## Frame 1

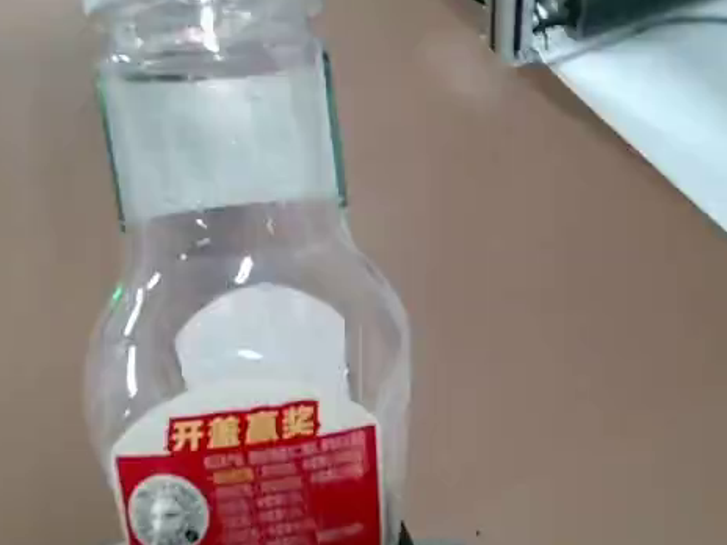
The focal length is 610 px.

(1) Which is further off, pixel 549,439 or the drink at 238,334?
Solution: pixel 549,439
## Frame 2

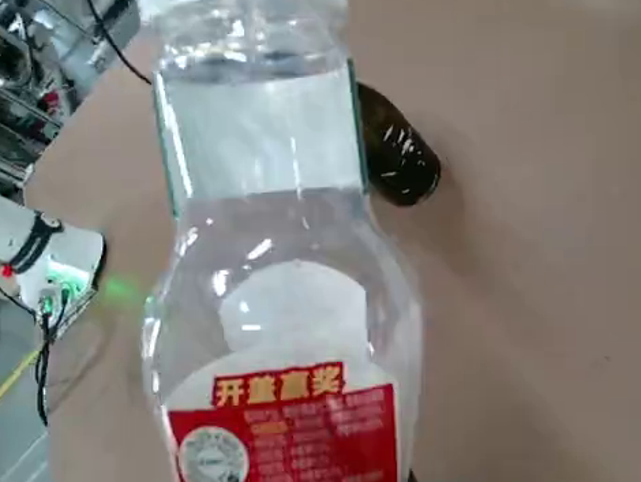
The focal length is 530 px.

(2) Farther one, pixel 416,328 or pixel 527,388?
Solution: pixel 527,388
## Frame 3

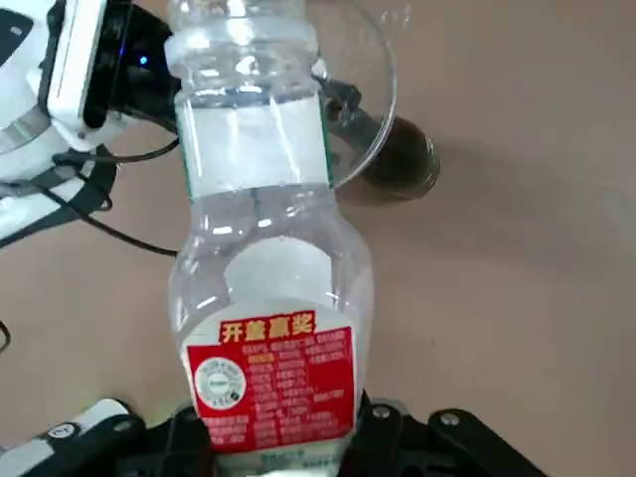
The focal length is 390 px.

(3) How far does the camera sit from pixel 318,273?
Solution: approximately 9.7 cm
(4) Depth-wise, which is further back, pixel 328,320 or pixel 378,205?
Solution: pixel 378,205
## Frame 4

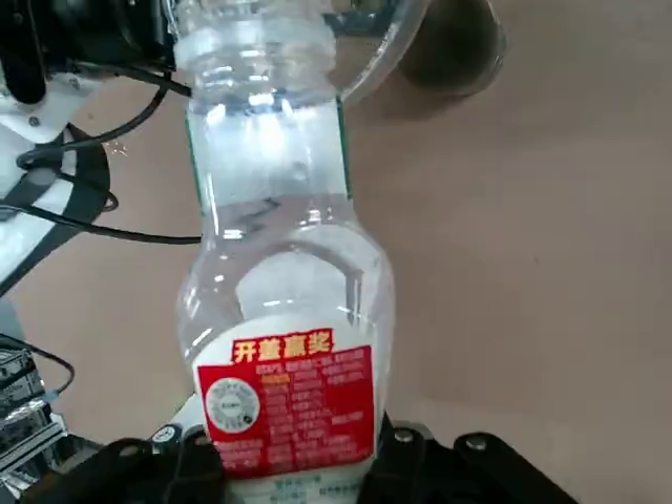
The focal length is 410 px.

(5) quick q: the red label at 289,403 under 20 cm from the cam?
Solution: yes
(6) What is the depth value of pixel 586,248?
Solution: approximately 45.5 cm
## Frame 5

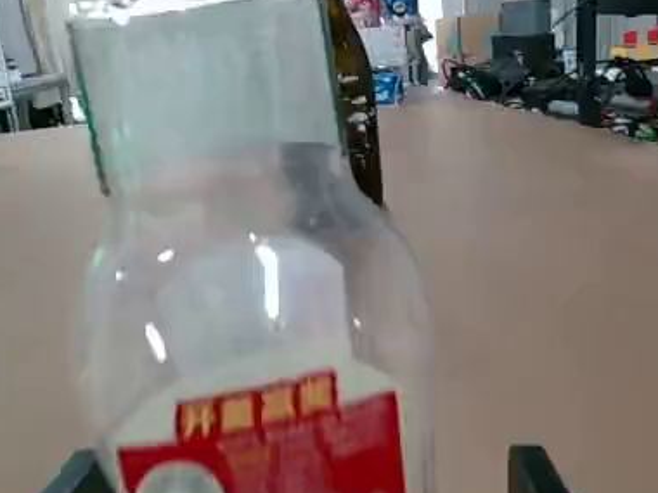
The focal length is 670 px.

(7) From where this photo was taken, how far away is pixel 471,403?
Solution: approximately 30.2 cm
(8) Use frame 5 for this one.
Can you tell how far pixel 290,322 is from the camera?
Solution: approximately 10.1 cm
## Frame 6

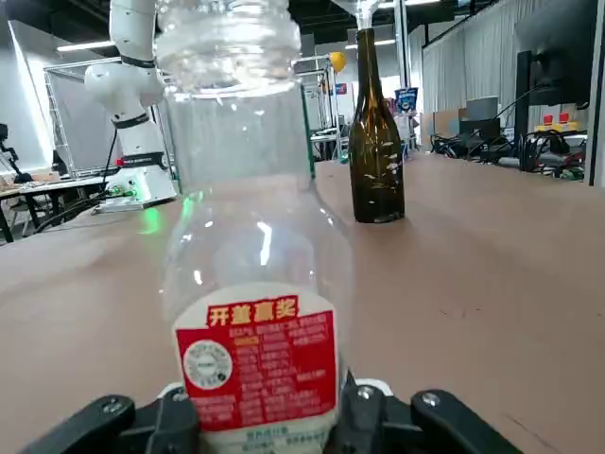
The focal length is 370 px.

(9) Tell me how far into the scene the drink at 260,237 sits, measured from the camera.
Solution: approximately 9.7 cm
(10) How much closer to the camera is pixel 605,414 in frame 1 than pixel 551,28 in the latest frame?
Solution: 68.5 cm
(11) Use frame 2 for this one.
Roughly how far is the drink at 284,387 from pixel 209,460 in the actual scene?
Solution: approximately 1.8 cm
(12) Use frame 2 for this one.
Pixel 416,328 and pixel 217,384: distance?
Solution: approximately 4.0 cm
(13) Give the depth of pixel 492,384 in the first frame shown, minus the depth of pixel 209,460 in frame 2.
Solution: 38.1 cm
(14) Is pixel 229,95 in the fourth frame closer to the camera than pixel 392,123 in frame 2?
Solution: yes
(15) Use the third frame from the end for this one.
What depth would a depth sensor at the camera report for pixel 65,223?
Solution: approximately 25.6 cm
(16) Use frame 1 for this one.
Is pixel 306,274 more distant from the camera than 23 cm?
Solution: no
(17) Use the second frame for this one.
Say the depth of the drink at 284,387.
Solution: approximately 9.0 cm
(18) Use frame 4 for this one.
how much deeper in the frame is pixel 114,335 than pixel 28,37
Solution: approximately 71.2 cm
